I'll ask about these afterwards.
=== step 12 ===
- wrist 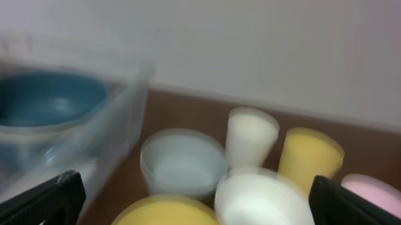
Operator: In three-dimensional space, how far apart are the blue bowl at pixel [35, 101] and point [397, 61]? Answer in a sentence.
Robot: distance from the blue bowl at pixel [35, 101] to point [397, 61] is roughly 29.7 in
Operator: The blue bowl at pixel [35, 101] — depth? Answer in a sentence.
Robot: Relative to the camera, the blue bowl at pixel [35, 101] sits at a depth of 14.4 in.
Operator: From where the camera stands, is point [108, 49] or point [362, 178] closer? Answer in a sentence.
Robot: Checking point [108, 49] against point [362, 178], the one with less depth is point [362, 178].
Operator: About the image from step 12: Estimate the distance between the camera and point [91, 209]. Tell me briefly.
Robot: The distance from the camera to point [91, 209] is 11.2 in.
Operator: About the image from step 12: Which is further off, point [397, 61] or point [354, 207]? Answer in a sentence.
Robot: Between point [354, 207] and point [397, 61], the one that lies farther from the camera is point [397, 61].
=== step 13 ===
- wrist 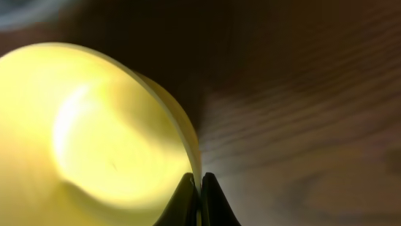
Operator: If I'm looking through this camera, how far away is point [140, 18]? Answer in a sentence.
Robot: From where the picture was taken, point [140, 18] is about 6.2 in away.
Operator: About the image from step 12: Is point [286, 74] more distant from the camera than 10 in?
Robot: Yes
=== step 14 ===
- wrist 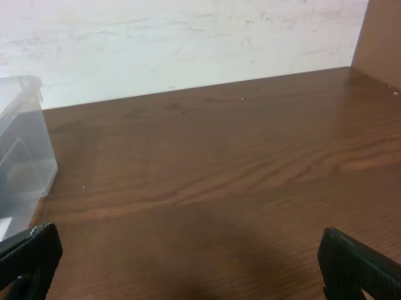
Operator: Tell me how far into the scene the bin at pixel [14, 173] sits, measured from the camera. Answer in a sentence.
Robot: Relative to the camera, the bin at pixel [14, 173] sits at a depth of 10.9 in.
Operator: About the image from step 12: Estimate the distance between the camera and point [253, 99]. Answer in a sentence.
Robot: Seen from the camera, point [253, 99] lies at a depth of 24.7 in.
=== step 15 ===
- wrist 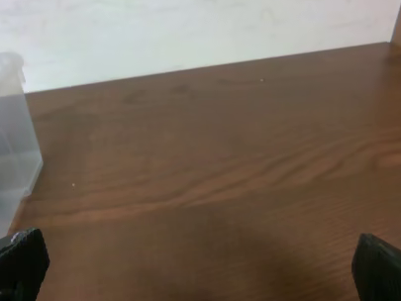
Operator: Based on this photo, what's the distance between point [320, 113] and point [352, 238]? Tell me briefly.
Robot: From point [320, 113] to point [352, 238] it is 8.7 in.
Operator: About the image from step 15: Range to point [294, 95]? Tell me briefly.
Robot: Point [294, 95] lies at roughly 20.1 in from the camera.
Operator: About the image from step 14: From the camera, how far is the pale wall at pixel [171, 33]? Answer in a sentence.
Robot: The depth at the pale wall at pixel [171, 33] is 21.8 in.
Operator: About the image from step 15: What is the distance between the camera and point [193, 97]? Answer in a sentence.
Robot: Seen from the camera, point [193, 97] lies at a depth of 20.8 in.
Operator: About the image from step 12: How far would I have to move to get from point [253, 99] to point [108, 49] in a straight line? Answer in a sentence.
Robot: The direct distance between point [253, 99] and point [108, 49] works out to 15.6 in.
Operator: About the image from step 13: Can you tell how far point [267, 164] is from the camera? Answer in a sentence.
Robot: Seen from the camera, point [267, 164] lies at a depth of 6.7 in.
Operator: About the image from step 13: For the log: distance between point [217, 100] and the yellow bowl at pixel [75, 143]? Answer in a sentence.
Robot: From point [217, 100] to the yellow bowl at pixel [75, 143] it is 3.8 in.
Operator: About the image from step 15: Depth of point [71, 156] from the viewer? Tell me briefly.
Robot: The depth of point [71, 156] is 16.4 in.
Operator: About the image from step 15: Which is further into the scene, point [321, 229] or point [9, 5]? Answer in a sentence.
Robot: From the camera's viewpoint, the farther of point [321, 229] and point [9, 5] is point [9, 5].
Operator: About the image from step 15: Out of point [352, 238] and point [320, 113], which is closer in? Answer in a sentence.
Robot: Of point [320, 113] and point [352, 238], the one nearer the lens is point [352, 238].
